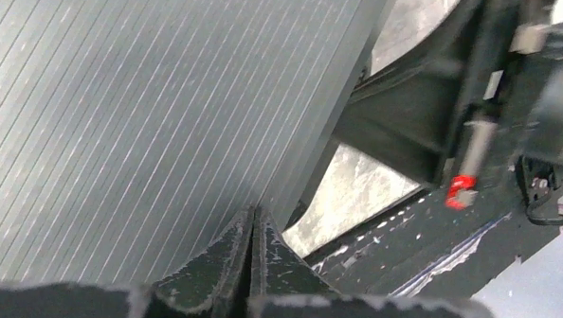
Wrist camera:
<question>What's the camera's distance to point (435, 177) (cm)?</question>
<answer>20.4</answer>
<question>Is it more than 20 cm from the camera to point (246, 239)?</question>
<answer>No</answer>
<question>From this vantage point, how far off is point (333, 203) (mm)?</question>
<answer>292</answer>
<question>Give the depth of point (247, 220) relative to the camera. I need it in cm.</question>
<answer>12.4</answer>
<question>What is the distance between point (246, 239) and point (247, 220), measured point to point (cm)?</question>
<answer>1.8</answer>
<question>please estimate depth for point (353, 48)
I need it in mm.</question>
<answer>164</answer>
